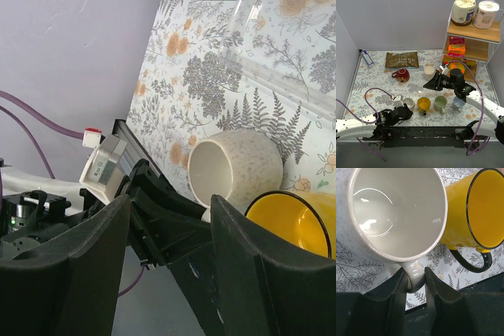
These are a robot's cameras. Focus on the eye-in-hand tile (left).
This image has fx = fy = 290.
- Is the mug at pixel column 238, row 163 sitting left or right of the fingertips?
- Right, no doubt.
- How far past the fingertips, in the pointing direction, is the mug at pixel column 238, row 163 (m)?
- Estimated 0.107 metres.
